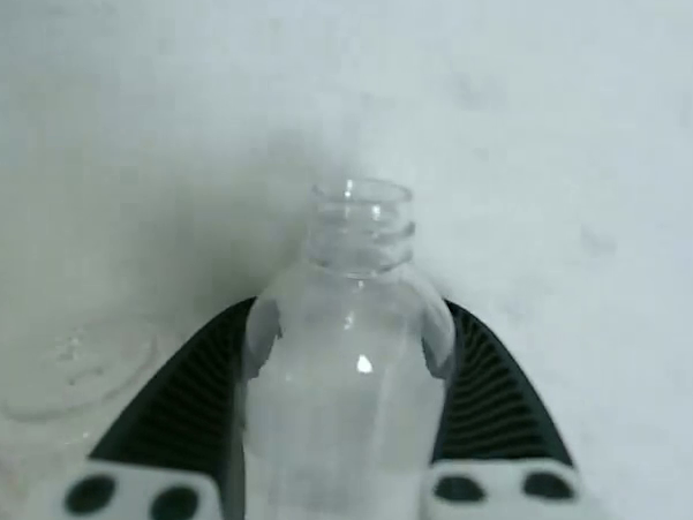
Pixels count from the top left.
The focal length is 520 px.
Seen from the camera, of pixel (467, 22) and pixel (162, 301) the further one is pixel (162, 301).
Of pixel (565, 242) and pixel (210, 442), the camera is farther from pixel (565, 242).
In this image, the depth of pixel (176, 232) is roughly 0.135 m.
